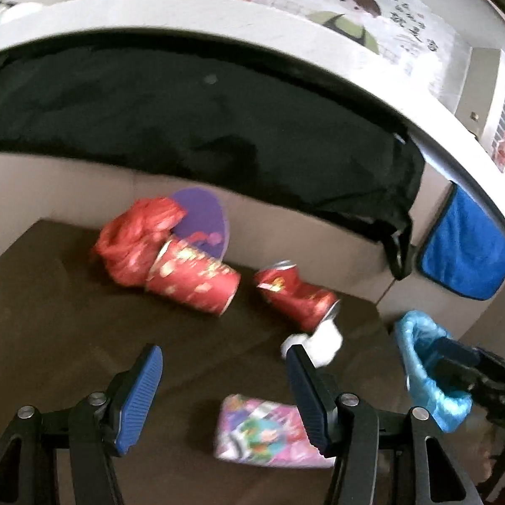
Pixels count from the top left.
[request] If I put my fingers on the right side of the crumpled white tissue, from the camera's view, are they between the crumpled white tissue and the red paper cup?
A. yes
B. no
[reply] B.
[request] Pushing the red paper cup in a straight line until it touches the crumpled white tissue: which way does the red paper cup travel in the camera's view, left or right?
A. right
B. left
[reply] A.
